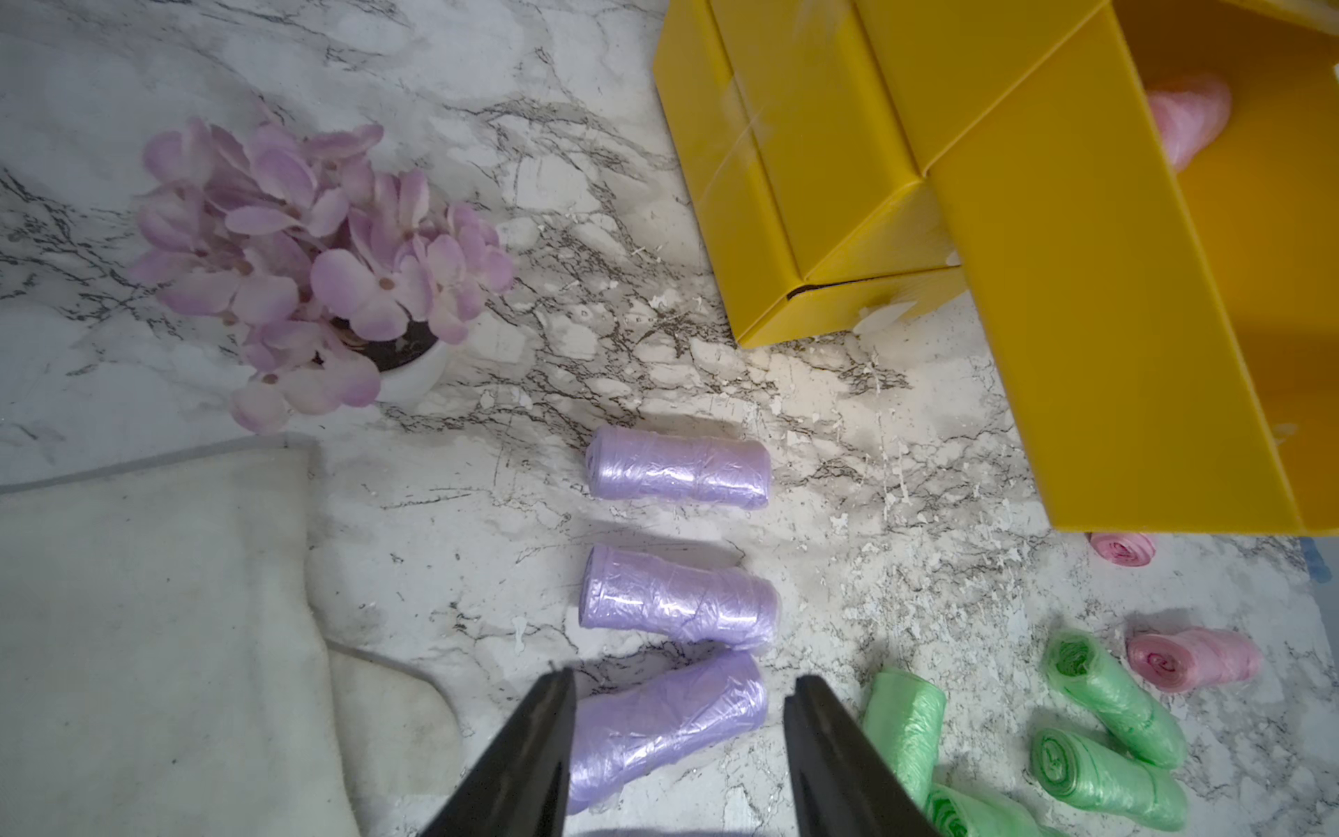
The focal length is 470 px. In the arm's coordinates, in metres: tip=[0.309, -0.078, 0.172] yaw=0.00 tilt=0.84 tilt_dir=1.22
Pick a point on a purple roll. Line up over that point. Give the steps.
Purple roll: pixel (639, 727)
Going straight down, the gripper lands at: (562, 629)
Offset right in the image ~ 0.032 m
Offset up in the image ~ -0.037 m
Image right, in the arm's axes = (cos(yaw), sin(yaw)) = (cos(0.00), sin(0.00)) = (1.000, 0.000)
Image up, in the arm's axes = (-sin(yaw), cos(yaw)) = (0.000, 1.000)
Move = offset right * image right + offset up * image up = 0.032 * (1.000, 0.000) + (-0.037) * (0.000, 1.000) = (0.032, -0.037) m
Goal = tip + move = (0.309, -0.078) + (0.032, -0.037) = (0.341, -0.115) m
Length of the move = sqrt(0.032**2 + (-0.037)**2) = 0.049 m
Lined up before moving (within 0.02 m)? 0.049 >= 0.02, so no
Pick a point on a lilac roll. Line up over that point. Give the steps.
Lilac roll: pixel (639, 591)
Going straight down, the gripper lands at: (562, 629)
Offset right in the image ~ 0.030 m
Offset up in the image ~ 0.017 m
Image right, in the arm's axes = (cos(yaw), sin(yaw)) = (cos(0.00), sin(0.00)) = (1.000, 0.000)
Image up, in the arm's axes = (-sin(yaw), cos(yaw)) = (0.000, 1.000)
Move = offset right * image right + offset up * image up = 0.030 * (1.000, 0.000) + 0.017 * (0.000, 1.000) = (0.030, 0.017) m
Goal = tip + move = (0.309, -0.078) + (0.030, 0.017) = (0.339, -0.061) m
Length of the move = sqrt(0.030**2 + 0.017**2) = 0.034 m
Lined up before moving (within 0.02 m)? 0.034 >= 0.02, so no
